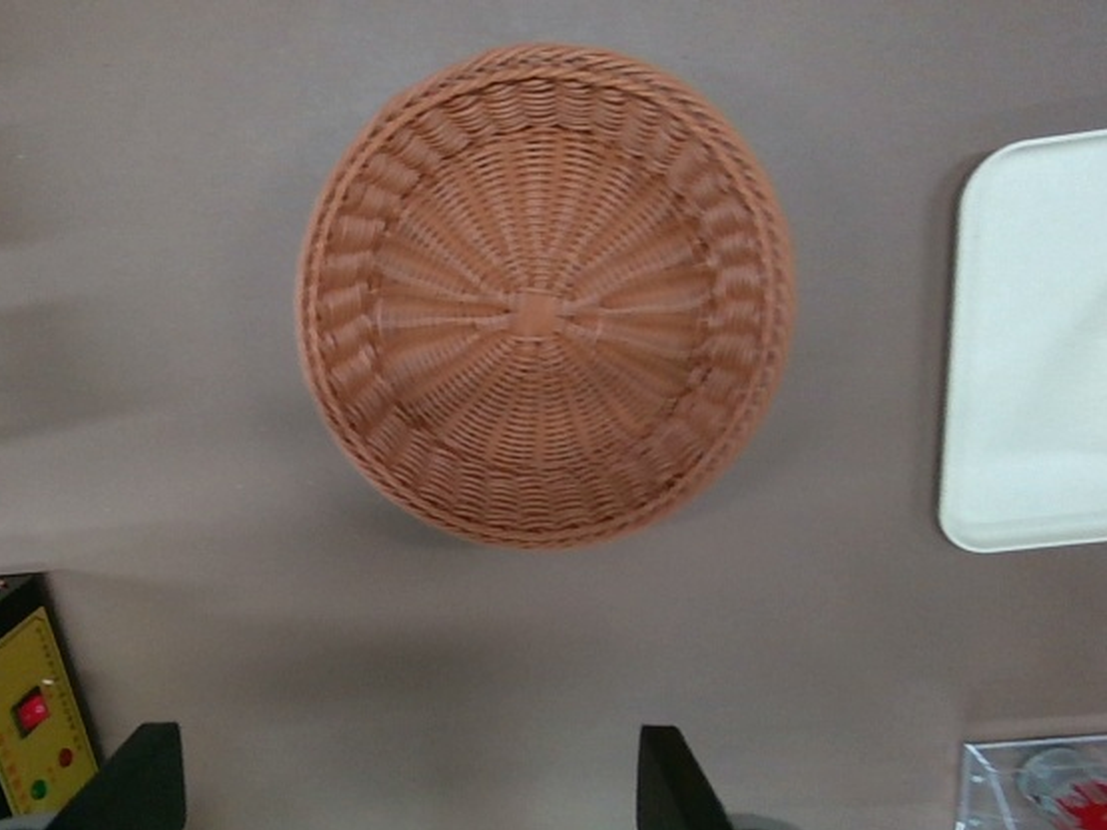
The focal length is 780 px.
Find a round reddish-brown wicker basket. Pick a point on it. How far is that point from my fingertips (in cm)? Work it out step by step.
Where the fingertips would meet: pixel (416, 737), depth ≈ 16.3 cm
Round reddish-brown wicker basket: pixel (545, 284), depth ≈ 49.3 cm
Forward = object depth − fingertip depth = 49.3 − 16.3 = 33.0 cm
Right of the fingertips ≈ 5.8 cm
Down from the fingertips ≈ -18.3 cm
Total distance = √(forward² + right² + down²) = √(33.0² + 5.8² + (-18.3)²) = 38.2 cm
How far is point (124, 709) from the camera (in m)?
0.632
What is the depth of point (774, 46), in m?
0.453
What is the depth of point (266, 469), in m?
0.558
